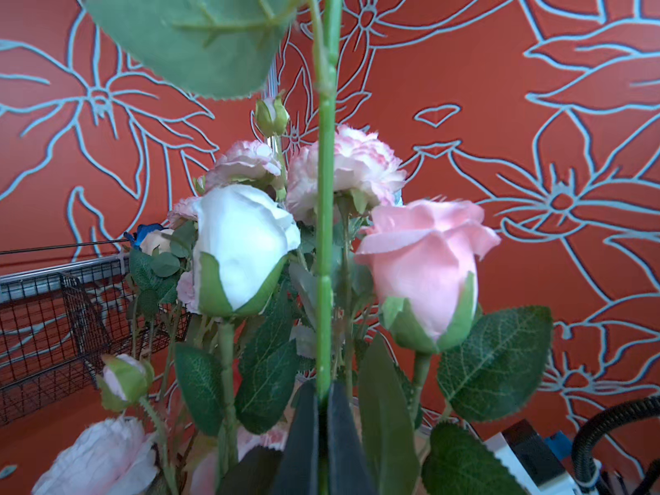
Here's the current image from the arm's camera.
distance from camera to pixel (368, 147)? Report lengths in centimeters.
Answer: Approximately 15.2 centimeters
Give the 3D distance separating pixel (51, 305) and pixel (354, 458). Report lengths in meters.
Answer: Approximately 0.562 meters
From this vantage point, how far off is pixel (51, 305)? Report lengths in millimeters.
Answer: Approximately 415 millimeters
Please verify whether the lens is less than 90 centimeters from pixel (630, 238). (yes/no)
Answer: Yes
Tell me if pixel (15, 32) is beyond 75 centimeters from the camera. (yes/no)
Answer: No
